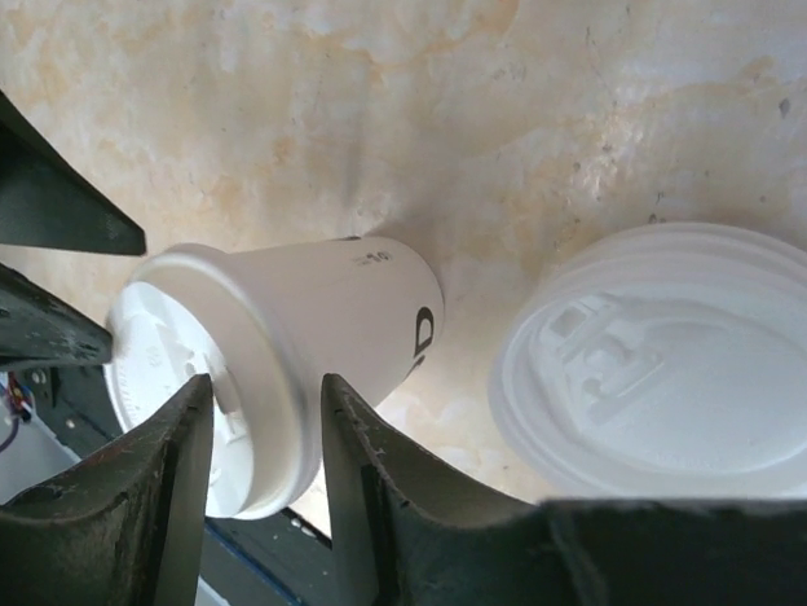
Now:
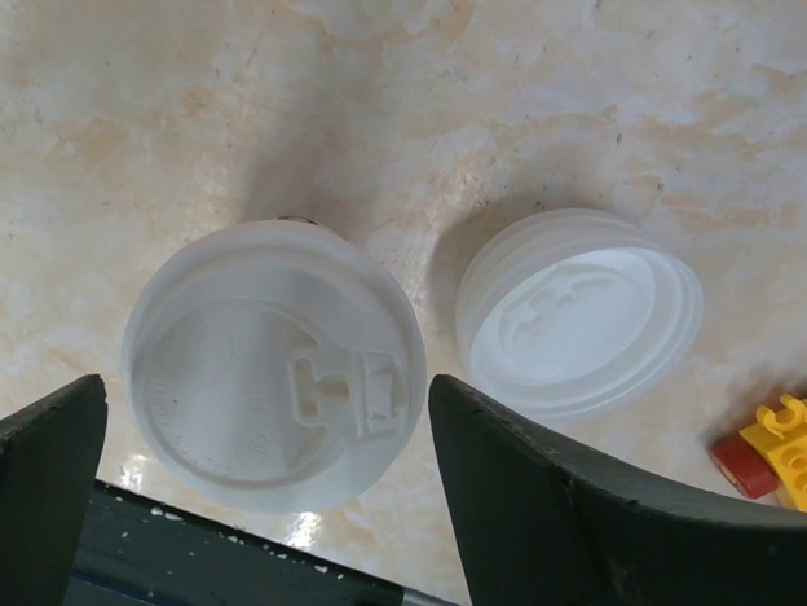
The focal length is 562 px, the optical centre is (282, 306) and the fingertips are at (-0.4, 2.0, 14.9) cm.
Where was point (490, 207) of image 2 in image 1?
[582, 227]
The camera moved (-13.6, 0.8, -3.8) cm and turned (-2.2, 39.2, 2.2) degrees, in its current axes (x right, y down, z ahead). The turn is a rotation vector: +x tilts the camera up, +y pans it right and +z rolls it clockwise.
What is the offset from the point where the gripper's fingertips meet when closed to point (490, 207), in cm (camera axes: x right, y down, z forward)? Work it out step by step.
Match in image 1: (582, 227)
Lens distortion: small
With the camera's turn undone = (582, 227) rotated by (2.2, -39.2, -2.2) degrees = (169, 210)
Parallax in x = 169 - 490 = -321 px
Pixels from centre = 169 - 282 = -113 px
Depth = (focal length * move right - pixels from centre * move ahead) / parallax = (562 * (-13.6) - (-113) * (-3.8)) / (-321) = (-7643.2 - 429.4) / (-321) = -8072.6 / (-321) = 25.1 cm
Right of the camera = (x - centre x) * depth / focal length = (490 - 282) * 25.1 / 562 = 9.3 cm
Down from the camera = (y - centre y) * depth / focal length = (207 - 306) * 25.1 / 562 = -4.4 cm
From the fingertips = (right, down, depth) - fingertips = (9.3, -4.4, 25.1) - (-0.4, 2.0, 14.9) = (9.7, -6.4, 10.2) cm
Between the fingers? no
